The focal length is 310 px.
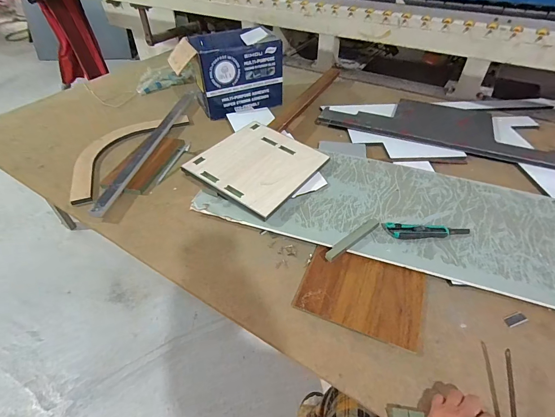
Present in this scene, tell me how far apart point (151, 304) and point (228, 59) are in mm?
927

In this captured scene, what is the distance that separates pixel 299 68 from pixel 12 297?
1.48 meters

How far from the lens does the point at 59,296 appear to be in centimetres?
118.4

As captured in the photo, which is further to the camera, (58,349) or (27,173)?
(58,349)

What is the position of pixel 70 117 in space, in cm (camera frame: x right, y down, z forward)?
(-70.8, -31.1, 106.9)

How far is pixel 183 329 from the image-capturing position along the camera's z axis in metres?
1.14

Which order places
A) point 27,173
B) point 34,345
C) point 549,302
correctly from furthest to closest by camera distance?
point 34,345, point 27,173, point 549,302

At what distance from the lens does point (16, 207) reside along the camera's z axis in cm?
136.6

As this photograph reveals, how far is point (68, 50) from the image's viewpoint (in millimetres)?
1963

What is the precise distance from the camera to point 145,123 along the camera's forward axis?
1.04 metres

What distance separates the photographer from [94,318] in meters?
1.15

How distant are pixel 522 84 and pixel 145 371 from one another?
1.80m

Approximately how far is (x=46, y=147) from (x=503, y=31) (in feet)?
4.43

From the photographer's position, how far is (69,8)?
1666 millimetres

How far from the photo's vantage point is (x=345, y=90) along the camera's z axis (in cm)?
129.4

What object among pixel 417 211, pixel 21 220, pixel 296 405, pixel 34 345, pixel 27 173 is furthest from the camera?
pixel 21 220

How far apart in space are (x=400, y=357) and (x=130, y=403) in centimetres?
86.7

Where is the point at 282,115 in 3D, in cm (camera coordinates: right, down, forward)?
(1.8, -32.0, 107.2)

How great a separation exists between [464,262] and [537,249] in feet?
0.57

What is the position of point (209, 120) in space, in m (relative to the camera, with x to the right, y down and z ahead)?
(-0.240, -0.311, 1.102)

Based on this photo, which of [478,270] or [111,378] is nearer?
[478,270]

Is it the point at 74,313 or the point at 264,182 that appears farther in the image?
the point at 74,313

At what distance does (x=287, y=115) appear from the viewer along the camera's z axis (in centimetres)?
106.4
